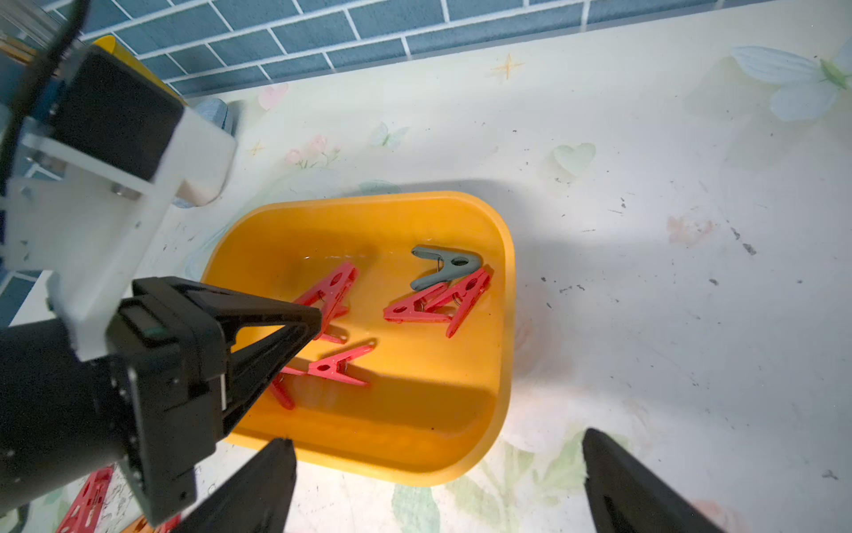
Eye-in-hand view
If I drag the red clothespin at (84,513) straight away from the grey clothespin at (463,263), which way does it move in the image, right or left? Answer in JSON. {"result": "left"}
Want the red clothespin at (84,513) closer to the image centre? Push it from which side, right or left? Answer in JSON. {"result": "left"}
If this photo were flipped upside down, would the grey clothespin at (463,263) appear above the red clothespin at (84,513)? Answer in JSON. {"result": "no"}
